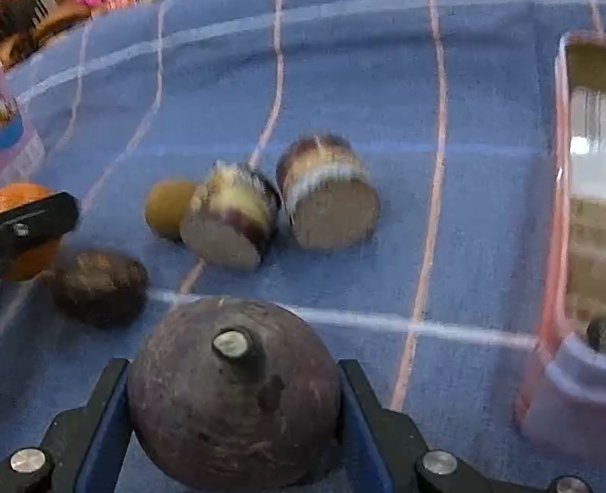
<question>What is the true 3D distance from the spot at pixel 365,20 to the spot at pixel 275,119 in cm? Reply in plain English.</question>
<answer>Straight line: 7.5 centimeters.</answer>
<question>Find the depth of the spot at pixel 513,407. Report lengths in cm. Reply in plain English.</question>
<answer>Close to 12.0 centimeters.</answer>
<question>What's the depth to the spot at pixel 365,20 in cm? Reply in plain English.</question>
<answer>23.1 centimeters from the camera.</answer>
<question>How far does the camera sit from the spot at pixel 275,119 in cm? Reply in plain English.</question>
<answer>Looks like 24.3 centimeters.</answer>
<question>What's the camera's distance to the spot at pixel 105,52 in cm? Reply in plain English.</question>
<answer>Estimated at 31.3 centimeters.</answer>
